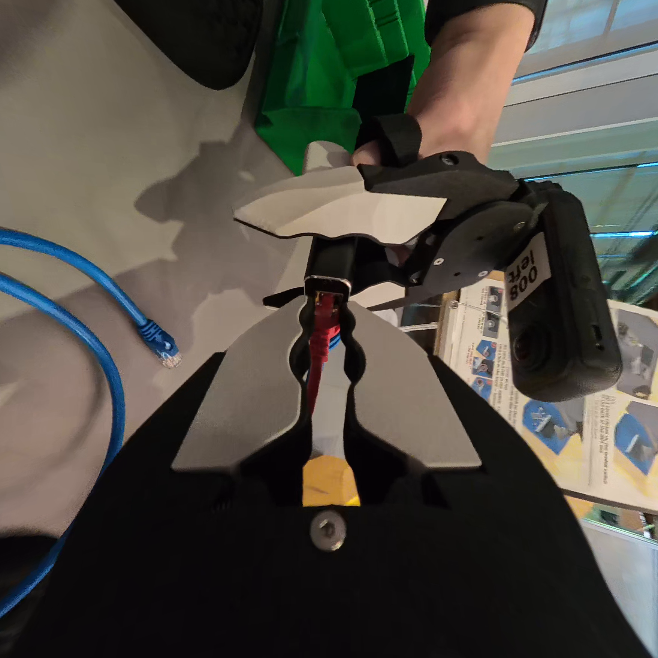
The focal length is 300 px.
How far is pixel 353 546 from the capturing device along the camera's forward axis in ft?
0.162

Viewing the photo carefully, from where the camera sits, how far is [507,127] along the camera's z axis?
9.049 ft

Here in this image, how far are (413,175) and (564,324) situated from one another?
0.090 metres

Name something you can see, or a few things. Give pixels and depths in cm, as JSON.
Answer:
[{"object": "printed sheet", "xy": [595, 408], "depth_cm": 42.8}, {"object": "green bin", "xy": [334, 38], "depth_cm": 34.0}]

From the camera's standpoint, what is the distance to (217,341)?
255mm

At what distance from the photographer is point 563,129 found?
2.538 meters

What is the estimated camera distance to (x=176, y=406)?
79mm

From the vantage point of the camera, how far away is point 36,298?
0.148 meters

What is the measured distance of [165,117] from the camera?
0.641ft

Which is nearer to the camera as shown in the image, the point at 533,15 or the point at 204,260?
the point at 533,15

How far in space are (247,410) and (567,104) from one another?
3.822 meters

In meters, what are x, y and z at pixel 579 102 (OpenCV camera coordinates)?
(2.162, -1.970, 2.521)

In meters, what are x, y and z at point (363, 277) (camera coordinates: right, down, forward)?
(0.022, -0.033, 0.189)

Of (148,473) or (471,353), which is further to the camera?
(471,353)

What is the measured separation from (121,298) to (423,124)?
193mm

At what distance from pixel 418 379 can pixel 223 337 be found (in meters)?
0.209

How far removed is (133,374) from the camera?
20.0 cm

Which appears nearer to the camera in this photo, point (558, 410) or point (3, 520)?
point (3, 520)
